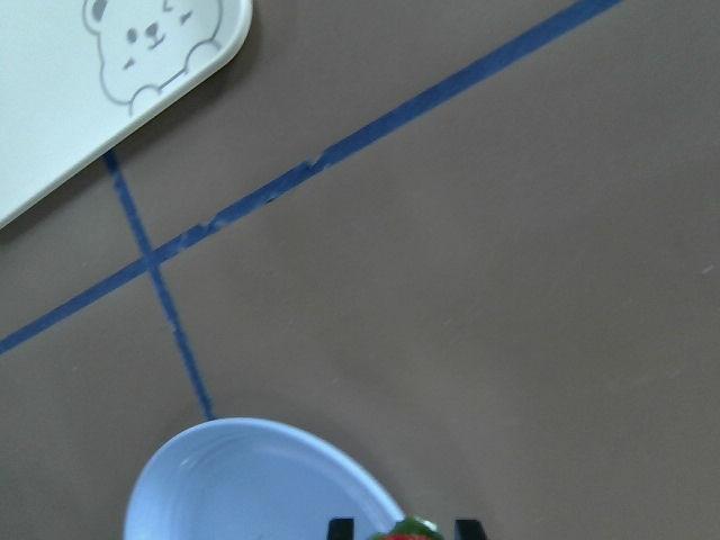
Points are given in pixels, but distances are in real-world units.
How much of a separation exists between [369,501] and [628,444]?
0.131 m

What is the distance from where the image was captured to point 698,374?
22.4 centimetres

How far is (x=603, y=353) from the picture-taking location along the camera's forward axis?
0.779 ft

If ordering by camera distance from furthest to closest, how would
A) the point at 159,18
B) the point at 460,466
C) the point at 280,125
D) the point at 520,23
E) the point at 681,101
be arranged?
the point at 159,18
the point at 280,125
the point at 460,466
the point at 520,23
the point at 681,101

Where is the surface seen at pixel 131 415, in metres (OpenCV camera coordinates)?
(-0.153, 0.099, 0.346)

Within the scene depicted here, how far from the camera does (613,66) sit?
8.91 inches

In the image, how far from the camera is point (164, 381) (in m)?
0.334

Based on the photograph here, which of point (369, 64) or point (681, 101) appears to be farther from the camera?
point (369, 64)

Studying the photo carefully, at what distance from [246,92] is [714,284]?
0.827ft

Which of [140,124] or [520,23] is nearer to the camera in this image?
[520,23]

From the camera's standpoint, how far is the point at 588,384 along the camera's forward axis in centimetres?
24.0

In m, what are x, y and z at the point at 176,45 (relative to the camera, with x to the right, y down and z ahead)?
(-0.111, -0.135, 0.313)

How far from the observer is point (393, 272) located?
0.271 metres

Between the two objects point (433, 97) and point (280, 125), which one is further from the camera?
point (280, 125)

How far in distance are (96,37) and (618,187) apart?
1.078ft

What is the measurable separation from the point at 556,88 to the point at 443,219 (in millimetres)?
78

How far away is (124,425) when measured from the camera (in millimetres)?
350

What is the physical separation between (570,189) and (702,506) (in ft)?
0.496

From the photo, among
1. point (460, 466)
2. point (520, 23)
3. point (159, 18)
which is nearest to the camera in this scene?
point (520, 23)

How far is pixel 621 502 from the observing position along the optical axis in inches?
9.38

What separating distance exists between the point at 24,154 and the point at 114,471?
234 millimetres

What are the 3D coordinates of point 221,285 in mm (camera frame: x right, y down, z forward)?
(-84, 10, 312)

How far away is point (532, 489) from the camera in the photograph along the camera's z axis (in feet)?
0.831
